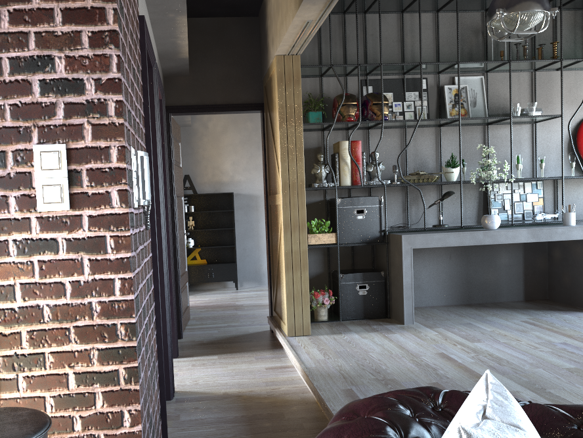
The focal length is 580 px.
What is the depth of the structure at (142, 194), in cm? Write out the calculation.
Edge pixels: (143, 151), (147, 228)
True span ≈ 37.4 cm
Apparent span = √((147 − 143)² + (228 − 151)²) = 77 px
Distance from the camera = focal length × true span / apparent span = 580 × 37.4 / 77 = 281.7 cm
